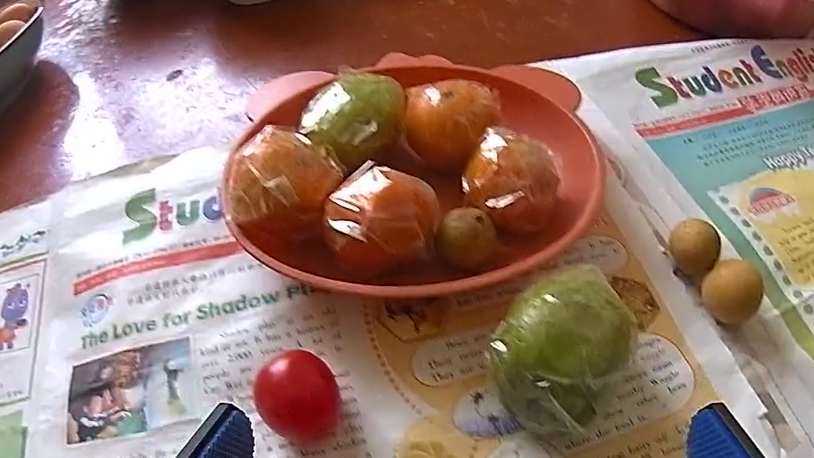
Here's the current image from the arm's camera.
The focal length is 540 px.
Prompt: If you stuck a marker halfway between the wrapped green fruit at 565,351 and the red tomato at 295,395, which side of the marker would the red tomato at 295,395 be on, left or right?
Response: left

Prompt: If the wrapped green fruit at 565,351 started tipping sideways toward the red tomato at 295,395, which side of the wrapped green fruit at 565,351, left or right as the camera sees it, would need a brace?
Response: left

